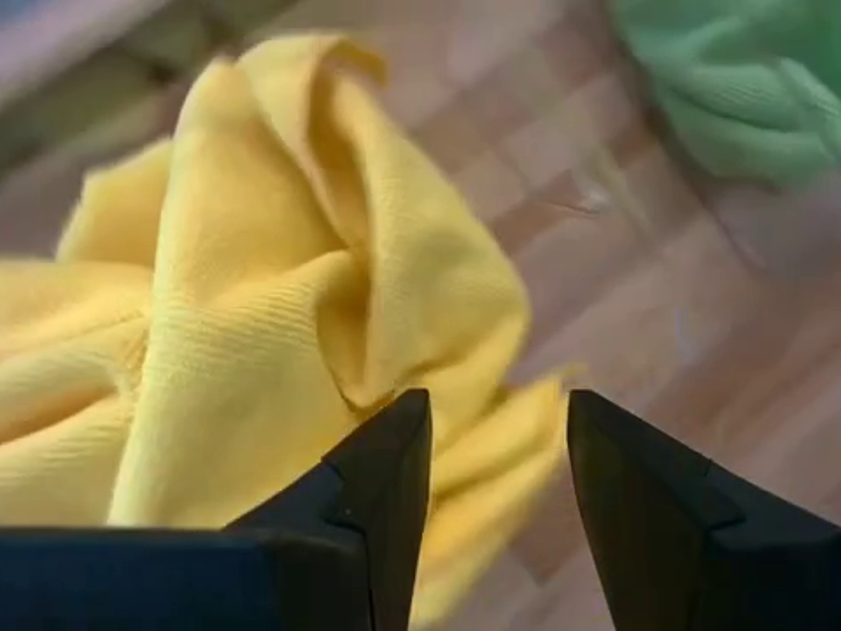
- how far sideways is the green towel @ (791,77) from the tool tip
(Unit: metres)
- Around 0.127 metres right.
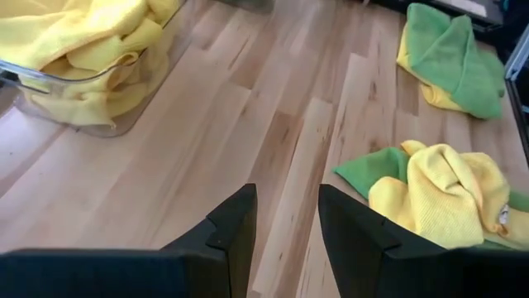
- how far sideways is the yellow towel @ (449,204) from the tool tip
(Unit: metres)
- Around 0.187 metres right.
